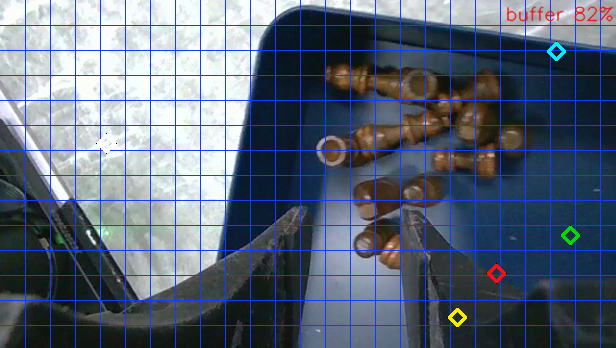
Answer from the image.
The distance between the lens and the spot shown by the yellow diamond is 5.9 cm.
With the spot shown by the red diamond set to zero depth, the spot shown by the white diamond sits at 9.9 cm.
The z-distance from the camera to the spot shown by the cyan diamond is 15.3 cm.
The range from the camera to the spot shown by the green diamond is 19.3 cm.
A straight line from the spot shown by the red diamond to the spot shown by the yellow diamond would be 16.5 cm long.
